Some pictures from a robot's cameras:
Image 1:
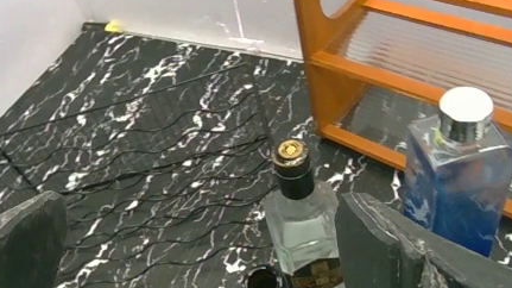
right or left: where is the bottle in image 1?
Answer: right
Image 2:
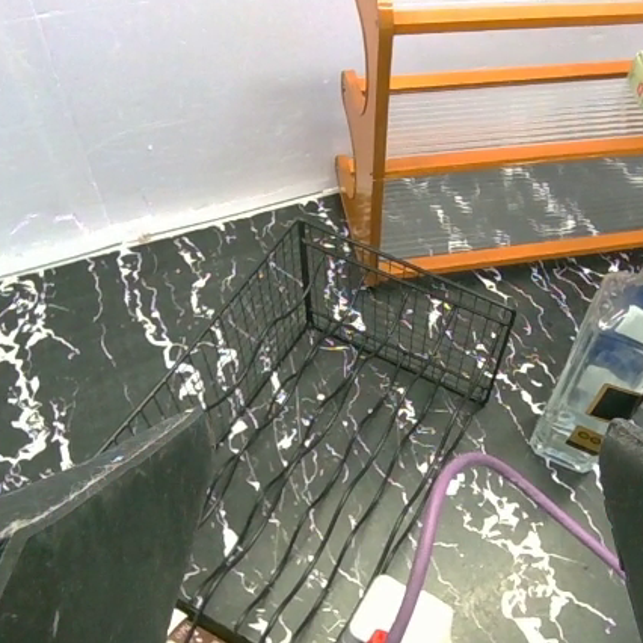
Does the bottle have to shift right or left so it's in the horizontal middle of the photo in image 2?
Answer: left
